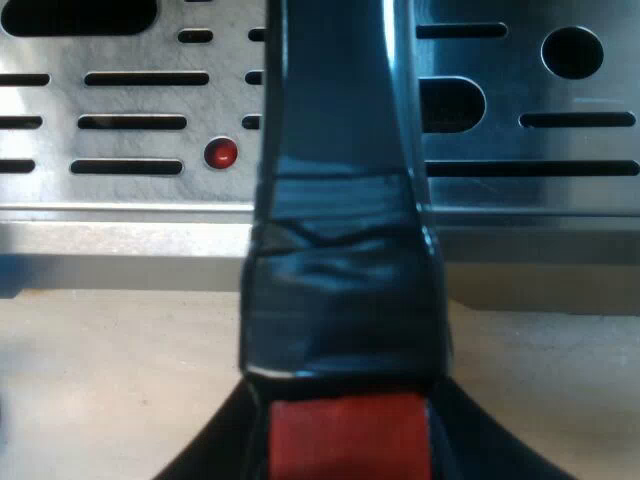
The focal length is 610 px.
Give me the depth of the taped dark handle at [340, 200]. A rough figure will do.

92 mm

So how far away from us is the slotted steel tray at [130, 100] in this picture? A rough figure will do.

204 mm

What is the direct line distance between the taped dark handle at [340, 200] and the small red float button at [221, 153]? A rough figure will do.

114 mm

